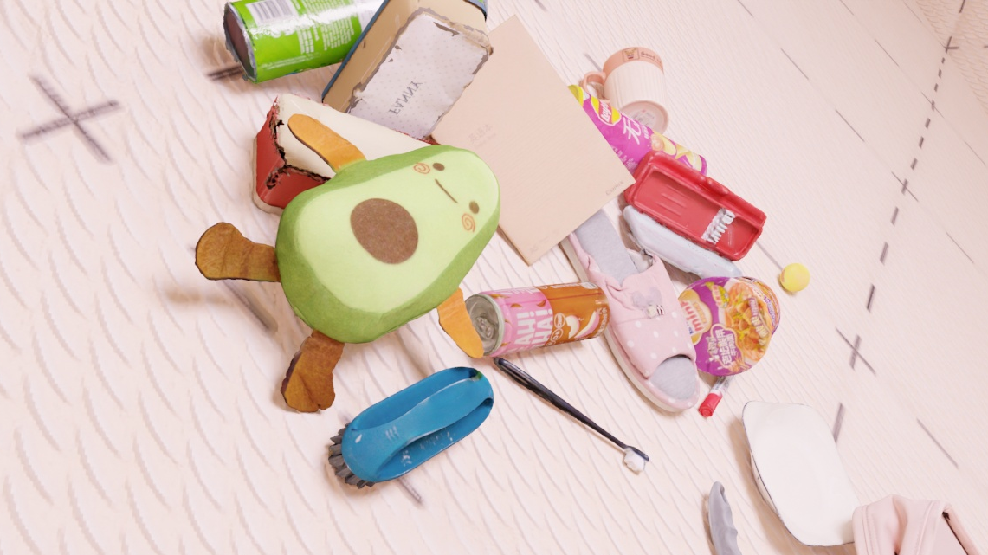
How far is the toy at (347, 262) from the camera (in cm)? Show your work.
Edge pixels: (197, 243), (488, 243)
Actual span ≈ 21.9 cm
Span in the image = 488 - 197 = 291 px
Focal length ≈ 790 px
Distance from the camera = focal length · actual span / span in the image = 790 · 21.9 / 291 = 59.5 cm
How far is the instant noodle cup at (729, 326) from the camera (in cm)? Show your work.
Edge pixels: (680, 305), (779, 305)
Actual span ≈ 11.1 cm
Span in the image = 779 - 680 = 99 px
Distance from the camera = focal length · actual span / span in the image = 790 · 11.1 / 99 = 88.6 cm
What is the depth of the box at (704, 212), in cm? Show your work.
Edge pixels: (633, 172), (757, 240)
Actual span ≈ 17.2 cm
Span in the image = √((757 - 633)² + (240 - 172)²) = 141 px
Distance from the camera = focal length · actual span / span in the image = 790 · 17.2 / 141 = 96.4 cm
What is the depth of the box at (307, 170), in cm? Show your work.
Edge pixels: (264, 211), (421, 139)
Actual span ≈ 14.7 cm
Span in the image = √((421 - 264)² + (211 - 139)²) = 173 px
Distance from the camera = focal length · actual span / span in the image = 790 · 14.7 / 173 = 67.1 cm
